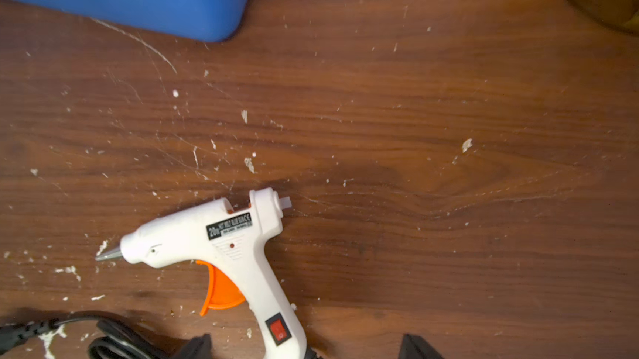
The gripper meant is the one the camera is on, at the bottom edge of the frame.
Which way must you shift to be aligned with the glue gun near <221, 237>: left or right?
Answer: left
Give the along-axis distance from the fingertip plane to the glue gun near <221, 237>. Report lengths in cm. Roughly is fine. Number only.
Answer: 7
